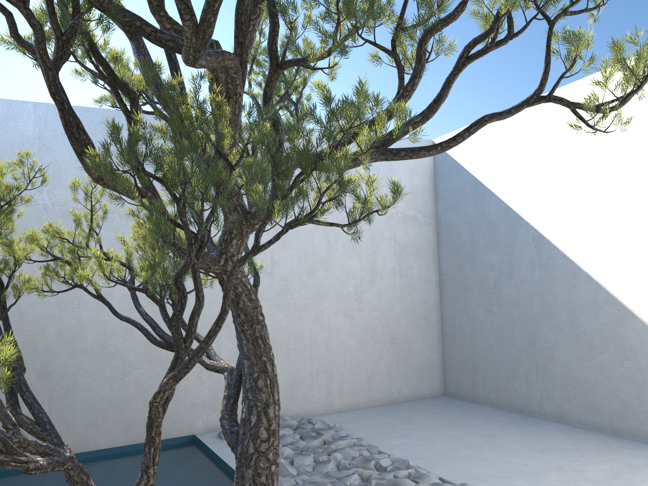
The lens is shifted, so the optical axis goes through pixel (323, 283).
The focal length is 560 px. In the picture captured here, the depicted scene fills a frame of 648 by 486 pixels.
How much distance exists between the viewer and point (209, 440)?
15.1 feet

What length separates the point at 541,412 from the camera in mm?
4856

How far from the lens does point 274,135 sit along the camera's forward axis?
1.35m

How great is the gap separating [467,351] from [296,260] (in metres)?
1.98

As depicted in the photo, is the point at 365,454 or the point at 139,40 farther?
the point at 365,454

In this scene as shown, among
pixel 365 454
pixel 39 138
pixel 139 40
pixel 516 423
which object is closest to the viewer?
pixel 139 40

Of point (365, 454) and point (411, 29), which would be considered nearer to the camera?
point (411, 29)

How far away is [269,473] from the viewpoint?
1915 mm

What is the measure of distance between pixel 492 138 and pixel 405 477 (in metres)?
3.31

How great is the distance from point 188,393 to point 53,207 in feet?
6.08

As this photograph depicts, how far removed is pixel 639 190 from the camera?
399 cm

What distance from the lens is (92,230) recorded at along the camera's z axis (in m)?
2.37

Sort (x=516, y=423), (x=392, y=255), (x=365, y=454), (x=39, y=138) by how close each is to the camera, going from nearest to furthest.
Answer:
1. (x=365, y=454)
2. (x=39, y=138)
3. (x=516, y=423)
4. (x=392, y=255)

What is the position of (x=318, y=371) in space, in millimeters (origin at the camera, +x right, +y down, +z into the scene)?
(-52, 839, 5365)

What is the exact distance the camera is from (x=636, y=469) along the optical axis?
3.47 metres

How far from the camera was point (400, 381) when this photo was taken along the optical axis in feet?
19.0

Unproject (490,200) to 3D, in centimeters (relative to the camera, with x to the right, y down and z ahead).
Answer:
(158, -79, 531)

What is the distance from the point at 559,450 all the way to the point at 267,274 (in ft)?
9.15

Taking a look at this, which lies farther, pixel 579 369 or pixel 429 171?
pixel 429 171

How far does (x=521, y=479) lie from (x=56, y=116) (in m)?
4.27

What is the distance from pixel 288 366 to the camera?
5.23 meters

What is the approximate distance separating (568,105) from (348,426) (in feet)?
12.5

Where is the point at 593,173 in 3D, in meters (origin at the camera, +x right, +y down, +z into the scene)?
(2.08, -0.85, 4.31)
